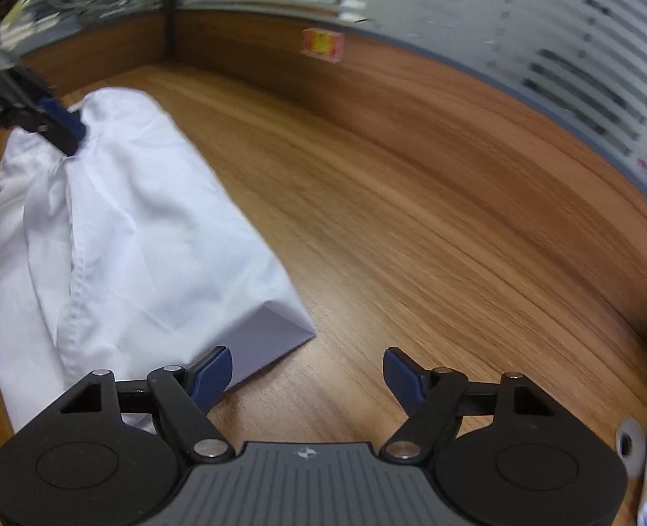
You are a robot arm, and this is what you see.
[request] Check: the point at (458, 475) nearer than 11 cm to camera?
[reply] yes
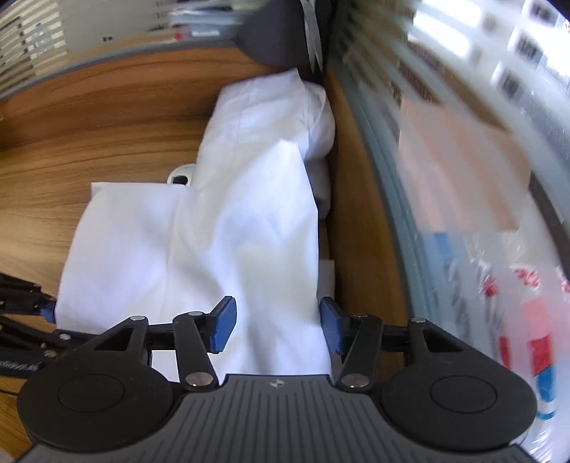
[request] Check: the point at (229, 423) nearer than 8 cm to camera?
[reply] yes
